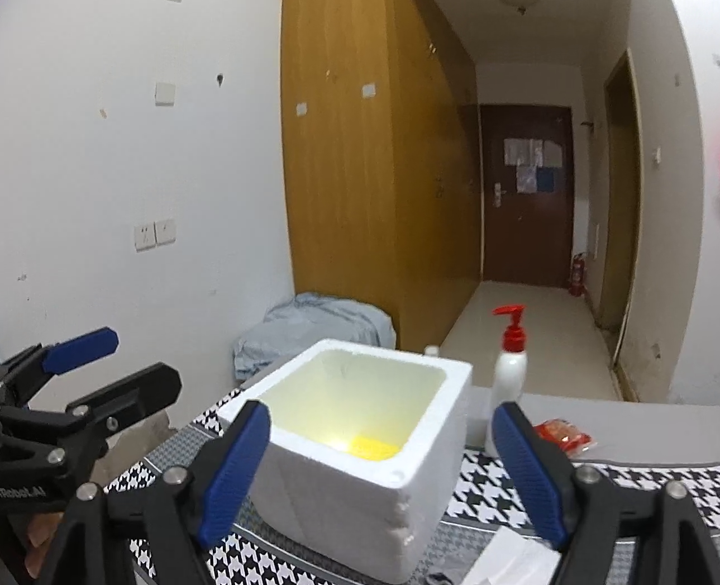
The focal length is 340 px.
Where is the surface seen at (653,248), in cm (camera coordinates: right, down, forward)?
(146.3, -25.0, 123.9)

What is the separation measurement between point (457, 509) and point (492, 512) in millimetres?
40

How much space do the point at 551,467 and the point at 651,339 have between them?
1769mm

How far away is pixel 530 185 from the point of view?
3229mm

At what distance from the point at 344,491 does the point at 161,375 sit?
14.9 cm

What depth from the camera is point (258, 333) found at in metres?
1.44

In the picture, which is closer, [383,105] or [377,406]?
[377,406]

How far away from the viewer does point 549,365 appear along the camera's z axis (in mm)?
1904

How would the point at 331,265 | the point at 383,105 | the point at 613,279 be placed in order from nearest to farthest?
the point at 383,105 → the point at 331,265 → the point at 613,279

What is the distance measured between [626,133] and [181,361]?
3.08m

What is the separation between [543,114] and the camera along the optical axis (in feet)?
9.56

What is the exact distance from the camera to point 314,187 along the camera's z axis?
156.2 centimetres

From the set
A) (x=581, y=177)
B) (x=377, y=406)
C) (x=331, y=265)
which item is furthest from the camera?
(x=581, y=177)

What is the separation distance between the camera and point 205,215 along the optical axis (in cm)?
123.6

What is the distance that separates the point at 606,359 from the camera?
185.6 centimetres

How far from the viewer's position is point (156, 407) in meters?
0.12

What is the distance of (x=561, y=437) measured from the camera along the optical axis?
14.26 inches

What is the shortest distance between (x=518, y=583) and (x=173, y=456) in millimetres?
471

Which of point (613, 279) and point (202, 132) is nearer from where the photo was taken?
point (202, 132)

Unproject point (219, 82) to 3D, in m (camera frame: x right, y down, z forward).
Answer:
(-0.602, -0.887, 1.159)

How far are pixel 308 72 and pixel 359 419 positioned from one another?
5.249 ft

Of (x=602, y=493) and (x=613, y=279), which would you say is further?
(x=613, y=279)

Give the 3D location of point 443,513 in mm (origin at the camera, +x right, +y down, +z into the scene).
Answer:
(85, 232, 298)
